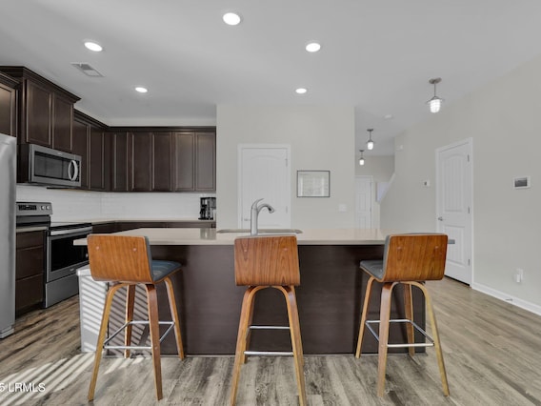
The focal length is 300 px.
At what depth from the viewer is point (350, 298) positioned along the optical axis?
2167 mm

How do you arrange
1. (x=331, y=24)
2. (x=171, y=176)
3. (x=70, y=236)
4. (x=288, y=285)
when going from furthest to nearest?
1. (x=171, y=176)
2. (x=70, y=236)
3. (x=331, y=24)
4. (x=288, y=285)

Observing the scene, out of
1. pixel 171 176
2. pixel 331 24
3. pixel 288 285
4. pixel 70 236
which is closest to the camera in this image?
pixel 288 285

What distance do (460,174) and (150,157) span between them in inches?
189

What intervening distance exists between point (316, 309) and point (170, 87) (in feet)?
10.6

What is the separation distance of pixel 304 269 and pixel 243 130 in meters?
2.87

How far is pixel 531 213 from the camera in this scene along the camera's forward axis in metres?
3.09

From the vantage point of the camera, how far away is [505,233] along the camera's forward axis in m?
3.44

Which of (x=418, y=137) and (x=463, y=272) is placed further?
(x=418, y=137)

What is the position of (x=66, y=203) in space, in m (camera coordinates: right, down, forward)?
(-3.01, 0.01, 4.45)

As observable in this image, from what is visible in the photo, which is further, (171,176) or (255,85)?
(171,176)

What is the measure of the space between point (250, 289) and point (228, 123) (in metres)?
3.29

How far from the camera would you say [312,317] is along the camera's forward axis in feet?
7.11

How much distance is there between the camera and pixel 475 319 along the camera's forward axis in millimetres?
2838

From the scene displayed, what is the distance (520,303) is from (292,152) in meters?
3.26

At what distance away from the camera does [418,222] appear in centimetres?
538

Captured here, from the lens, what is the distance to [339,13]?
2.38 metres

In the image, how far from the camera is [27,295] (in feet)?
9.98

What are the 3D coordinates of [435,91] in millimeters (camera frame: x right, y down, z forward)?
(2166, -1467, 3904)

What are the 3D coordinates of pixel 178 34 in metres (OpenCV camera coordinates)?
(-0.82, -1.49, 2.68)

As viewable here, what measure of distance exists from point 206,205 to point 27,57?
2909mm

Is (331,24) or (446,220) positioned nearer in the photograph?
(331,24)

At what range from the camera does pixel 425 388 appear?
1784 millimetres
